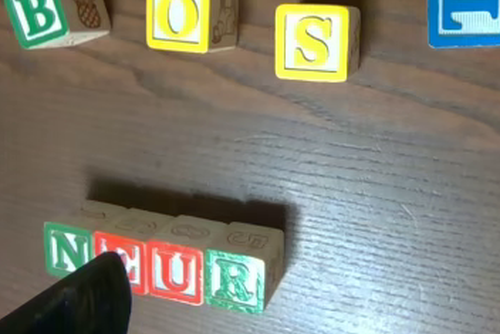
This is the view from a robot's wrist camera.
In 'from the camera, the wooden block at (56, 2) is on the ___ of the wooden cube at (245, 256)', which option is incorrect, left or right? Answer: Right
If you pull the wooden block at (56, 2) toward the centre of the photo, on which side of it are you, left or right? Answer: Right
